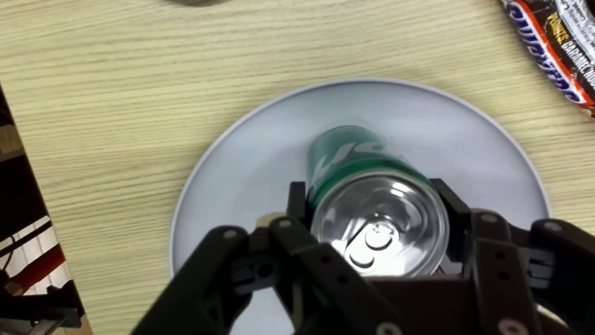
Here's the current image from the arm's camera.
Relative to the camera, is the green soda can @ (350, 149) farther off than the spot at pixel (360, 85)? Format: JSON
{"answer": false}
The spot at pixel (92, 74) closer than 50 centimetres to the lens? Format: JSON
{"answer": true}
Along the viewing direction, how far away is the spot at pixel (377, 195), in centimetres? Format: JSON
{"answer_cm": 13.8}
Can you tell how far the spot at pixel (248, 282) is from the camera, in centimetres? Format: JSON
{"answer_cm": 11.5}
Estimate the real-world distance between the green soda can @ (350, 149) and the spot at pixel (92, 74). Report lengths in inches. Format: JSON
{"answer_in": 7.0}
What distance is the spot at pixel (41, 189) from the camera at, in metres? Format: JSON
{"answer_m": 0.253}
